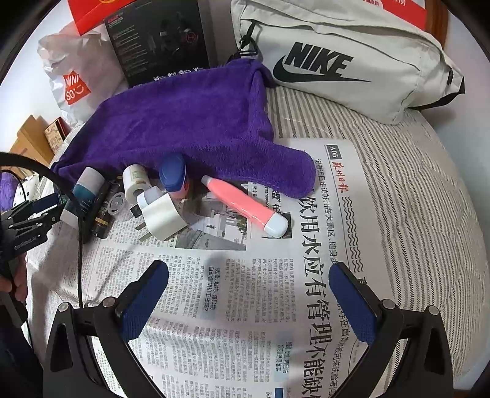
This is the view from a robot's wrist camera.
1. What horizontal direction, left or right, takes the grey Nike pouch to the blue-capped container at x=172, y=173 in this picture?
left
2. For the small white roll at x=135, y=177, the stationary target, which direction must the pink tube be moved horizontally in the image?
left
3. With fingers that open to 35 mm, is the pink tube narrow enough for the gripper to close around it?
yes
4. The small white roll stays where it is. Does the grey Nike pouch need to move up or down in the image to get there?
down
